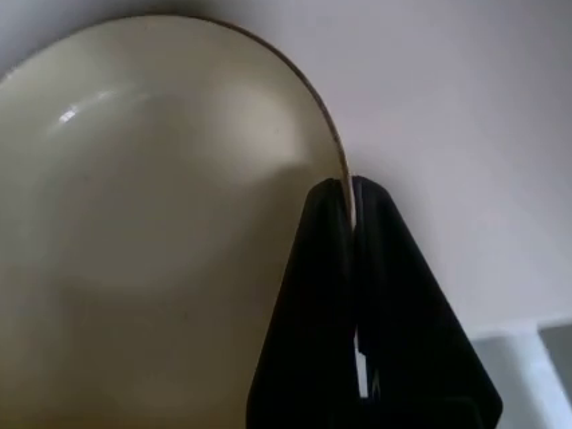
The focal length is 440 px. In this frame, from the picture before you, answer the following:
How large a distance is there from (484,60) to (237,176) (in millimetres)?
103

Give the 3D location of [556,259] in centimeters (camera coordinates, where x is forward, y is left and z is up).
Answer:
(14.0, -9.0, -1.5)

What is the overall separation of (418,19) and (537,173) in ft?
0.243

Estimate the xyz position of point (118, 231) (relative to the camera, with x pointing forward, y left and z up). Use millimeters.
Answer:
(182, 66, -7)

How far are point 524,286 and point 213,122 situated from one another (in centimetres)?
12.6

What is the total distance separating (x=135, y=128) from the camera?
0.182 meters

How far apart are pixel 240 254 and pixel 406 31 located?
0.107 m

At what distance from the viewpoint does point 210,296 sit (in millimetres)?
170

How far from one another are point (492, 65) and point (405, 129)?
0.041 metres

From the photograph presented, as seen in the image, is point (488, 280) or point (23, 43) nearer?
point (488, 280)

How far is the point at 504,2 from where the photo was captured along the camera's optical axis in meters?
0.161

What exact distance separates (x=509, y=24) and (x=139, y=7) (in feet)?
0.494

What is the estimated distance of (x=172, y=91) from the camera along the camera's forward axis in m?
0.176

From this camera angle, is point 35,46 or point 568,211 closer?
point 568,211

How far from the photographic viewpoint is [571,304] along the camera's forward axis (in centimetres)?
13.7

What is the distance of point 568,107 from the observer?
149 mm

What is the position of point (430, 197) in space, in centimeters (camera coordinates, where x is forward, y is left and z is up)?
(15.2, -5.2, 0.6)

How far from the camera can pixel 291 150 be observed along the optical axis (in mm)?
161

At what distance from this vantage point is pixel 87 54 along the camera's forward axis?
0.174 meters

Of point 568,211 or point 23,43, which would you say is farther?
point 23,43

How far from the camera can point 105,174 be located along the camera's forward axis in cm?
18.4
